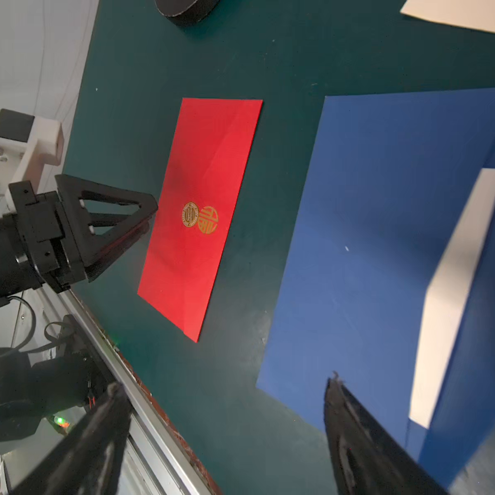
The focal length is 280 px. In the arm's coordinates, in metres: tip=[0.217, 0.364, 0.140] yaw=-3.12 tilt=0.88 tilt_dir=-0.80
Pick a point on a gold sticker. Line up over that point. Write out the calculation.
Gold sticker: pixel (189, 210)
Spot straight below the gripper: (334, 344)
Offset right in the image ≈ -0.137 m
Offset up in the image ≈ 0.107 m
Image right, in the arm's axes = (cos(yaw), sin(yaw)) = (cos(-3.12), sin(-3.12)) = (-1.000, -0.022)
Image up, in the arm's axes = (-sin(yaw), cos(yaw)) = (0.022, -1.000)
Move = offset right * image right + offset up * image up = -0.137 * (-1.000, -0.022) + 0.107 * (0.022, -1.000) = (0.139, -0.104) m
Target = tip + move = (0.217, 0.364) + (0.139, -0.104) = (0.356, 0.260) m
Length of the move = sqrt(0.139^2 + (-0.104)^2) = 0.174 m
Lined up before moving (within 0.02 m)? 0.174 >= 0.02, so no
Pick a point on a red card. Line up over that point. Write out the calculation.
Red card: pixel (214, 133)
Spot straight below the gripper: (334, 344)
Offset right in the image ≈ -0.102 m
Offset up in the image ≈ 0.173 m
Image right, in the arm's axes = (cos(yaw), sin(yaw)) = (cos(-3.12), sin(-3.12)) = (-1.000, -0.022)
Image up, in the arm's axes = (-sin(yaw), cos(yaw)) = (0.022, -1.000)
Move = offset right * image right + offset up * image up = -0.102 * (-1.000, -0.022) + 0.173 * (0.022, -1.000) = (0.106, -0.171) m
Target = tip + move = (0.217, 0.364) + (0.106, -0.171) = (0.323, 0.193) m
Length of the move = sqrt(0.106^2 + (-0.171)^2) = 0.201 m
Lined up before moving (within 0.02 m)? 0.201 >= 0.02, so no
